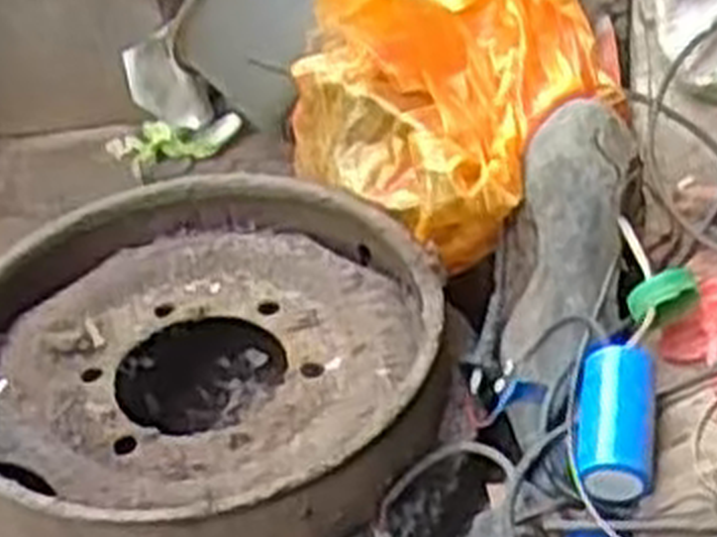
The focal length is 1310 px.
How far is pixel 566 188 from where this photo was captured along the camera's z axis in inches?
40.20

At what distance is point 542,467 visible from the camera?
0.926 m

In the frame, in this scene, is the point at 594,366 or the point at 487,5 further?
the point at 487,5

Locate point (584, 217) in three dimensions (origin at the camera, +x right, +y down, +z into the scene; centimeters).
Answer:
(17.3, -4.0, 99.7)

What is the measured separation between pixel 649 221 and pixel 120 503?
0.472 metres

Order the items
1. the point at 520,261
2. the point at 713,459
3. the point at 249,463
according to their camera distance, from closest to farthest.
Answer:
the point at 713,459
the point at 249,463
the point at 520,261

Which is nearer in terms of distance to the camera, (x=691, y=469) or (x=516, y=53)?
(x=691, y=469)

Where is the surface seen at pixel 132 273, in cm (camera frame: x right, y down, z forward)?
(-20.7, 0.5, 122.8)

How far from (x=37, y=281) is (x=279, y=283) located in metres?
0.218

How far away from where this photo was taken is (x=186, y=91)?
1.598 metres

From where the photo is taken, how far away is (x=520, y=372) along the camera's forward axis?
1.020 meters

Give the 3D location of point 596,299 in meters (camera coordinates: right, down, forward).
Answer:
(0.181, 0.024, 0.988)

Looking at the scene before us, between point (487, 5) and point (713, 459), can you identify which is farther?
point (487, 5)

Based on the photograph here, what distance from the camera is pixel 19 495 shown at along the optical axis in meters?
0.977

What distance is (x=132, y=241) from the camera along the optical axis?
1277mm

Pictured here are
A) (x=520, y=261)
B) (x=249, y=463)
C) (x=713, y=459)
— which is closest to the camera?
(x=713, y=459)

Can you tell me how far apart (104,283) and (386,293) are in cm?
27.0

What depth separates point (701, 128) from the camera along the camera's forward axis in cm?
117.1

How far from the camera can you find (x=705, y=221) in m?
1.067

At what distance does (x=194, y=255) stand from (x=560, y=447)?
45.1cm

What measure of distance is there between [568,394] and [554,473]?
0.067 m

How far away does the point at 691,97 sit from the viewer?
1.182 meters

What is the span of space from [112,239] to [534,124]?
41.9 centimetres
